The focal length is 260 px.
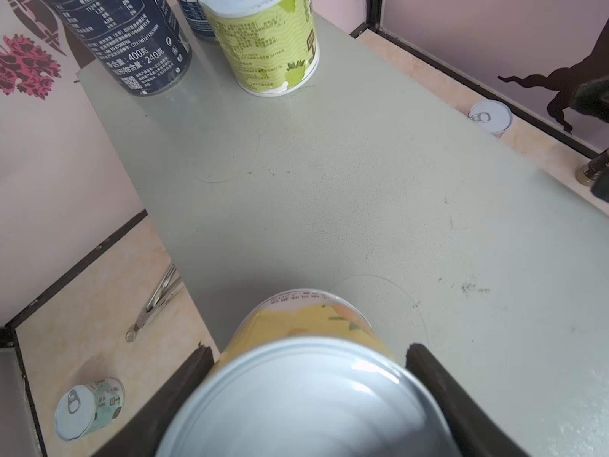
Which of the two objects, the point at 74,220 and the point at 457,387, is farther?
the point at 74,220

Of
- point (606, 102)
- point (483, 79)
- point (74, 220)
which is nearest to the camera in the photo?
point (606, 102)

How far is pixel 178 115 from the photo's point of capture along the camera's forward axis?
21.3 centimetres

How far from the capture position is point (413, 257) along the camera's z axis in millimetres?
149

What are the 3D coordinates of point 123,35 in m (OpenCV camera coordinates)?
(-0.132, -0.131, 0.181)

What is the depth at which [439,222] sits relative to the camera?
0.497ft

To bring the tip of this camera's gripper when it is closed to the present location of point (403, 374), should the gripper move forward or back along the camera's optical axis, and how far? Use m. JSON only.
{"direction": "back", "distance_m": 0.033}

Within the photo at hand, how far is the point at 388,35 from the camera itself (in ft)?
2.318

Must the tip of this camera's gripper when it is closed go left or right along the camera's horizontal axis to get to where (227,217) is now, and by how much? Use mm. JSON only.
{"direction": "left", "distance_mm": 53}

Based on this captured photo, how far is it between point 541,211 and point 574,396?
8.4 centimetres

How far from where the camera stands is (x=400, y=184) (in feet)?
0.534

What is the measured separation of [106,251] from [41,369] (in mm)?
241

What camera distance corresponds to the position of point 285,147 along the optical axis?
186 mm

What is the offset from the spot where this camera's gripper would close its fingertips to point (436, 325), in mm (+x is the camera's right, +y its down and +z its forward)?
(70, 1, 39)

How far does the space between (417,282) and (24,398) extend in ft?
2.654

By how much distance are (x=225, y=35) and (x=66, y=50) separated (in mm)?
402

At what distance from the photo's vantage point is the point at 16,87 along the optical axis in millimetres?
374

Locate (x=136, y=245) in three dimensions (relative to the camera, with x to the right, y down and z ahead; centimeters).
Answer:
(-38.8, 3.6, 59.3)

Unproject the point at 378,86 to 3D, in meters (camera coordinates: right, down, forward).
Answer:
(0.056, -0.100, 0.188)

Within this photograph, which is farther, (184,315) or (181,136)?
(184,315)

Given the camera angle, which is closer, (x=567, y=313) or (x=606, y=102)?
(x=567, y=313)

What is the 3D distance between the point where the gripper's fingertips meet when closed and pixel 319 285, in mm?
60

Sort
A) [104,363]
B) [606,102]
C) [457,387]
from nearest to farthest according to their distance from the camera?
[457,387] → [606,102] → [104,363]

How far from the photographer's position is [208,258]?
0.559 ft

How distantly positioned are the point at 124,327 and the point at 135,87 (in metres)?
0.495

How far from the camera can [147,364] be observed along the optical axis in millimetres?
506

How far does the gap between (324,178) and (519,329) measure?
0.428 feet
